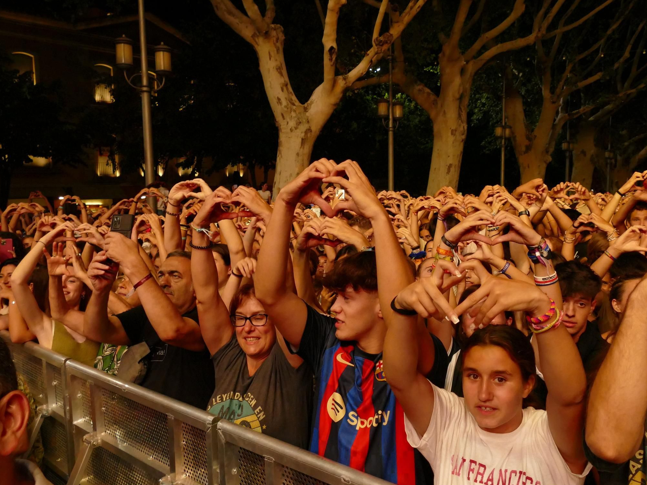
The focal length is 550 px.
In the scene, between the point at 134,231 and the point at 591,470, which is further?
the point at 134,231

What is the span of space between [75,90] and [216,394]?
29.9 m

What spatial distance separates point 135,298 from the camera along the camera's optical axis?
4097 mm

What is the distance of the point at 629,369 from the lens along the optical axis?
5.32ft

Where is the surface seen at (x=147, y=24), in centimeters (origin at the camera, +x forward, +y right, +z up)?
(3006, -957, 1186)

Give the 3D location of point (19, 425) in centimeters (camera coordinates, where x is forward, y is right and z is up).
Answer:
(155, -85, -51)

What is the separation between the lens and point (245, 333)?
292 cm

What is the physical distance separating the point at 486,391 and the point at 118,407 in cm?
186

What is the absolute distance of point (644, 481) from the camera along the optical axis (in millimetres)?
1857

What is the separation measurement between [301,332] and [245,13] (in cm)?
1480

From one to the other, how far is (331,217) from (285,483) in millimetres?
1145

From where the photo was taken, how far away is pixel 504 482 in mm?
1918

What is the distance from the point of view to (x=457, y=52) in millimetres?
13728

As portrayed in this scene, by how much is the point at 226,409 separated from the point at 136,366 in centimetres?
79

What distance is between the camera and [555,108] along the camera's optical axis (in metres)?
18.8

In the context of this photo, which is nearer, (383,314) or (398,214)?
(383,314)

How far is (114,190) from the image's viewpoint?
98.2ft

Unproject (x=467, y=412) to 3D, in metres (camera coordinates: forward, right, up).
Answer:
(2.15, 0.57, -0.67)

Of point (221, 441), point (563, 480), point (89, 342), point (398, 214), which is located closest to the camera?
point (563, 480)

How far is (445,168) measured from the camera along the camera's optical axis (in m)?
14.0

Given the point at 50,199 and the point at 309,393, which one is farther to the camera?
the point at 50,199

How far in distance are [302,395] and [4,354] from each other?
1489 mm

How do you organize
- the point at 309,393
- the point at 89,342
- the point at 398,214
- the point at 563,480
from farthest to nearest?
the point at 398,214 > the point at 89,342 > the point at 309,393 > the point at 563,480
